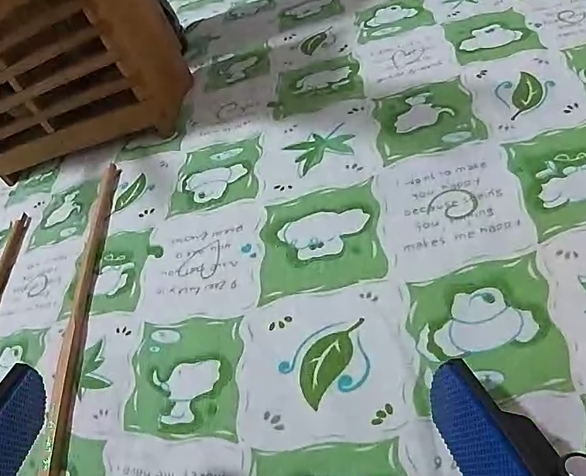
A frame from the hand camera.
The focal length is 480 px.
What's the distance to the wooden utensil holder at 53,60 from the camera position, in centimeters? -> ~21.8 centimeters
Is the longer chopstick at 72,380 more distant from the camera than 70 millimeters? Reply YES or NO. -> YES
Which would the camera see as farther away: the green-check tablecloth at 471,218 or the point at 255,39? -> the point at 255,39
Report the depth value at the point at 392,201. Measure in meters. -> ~0.165 meters
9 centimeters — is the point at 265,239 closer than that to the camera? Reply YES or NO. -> NO
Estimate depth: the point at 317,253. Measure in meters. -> ~0.162 meters
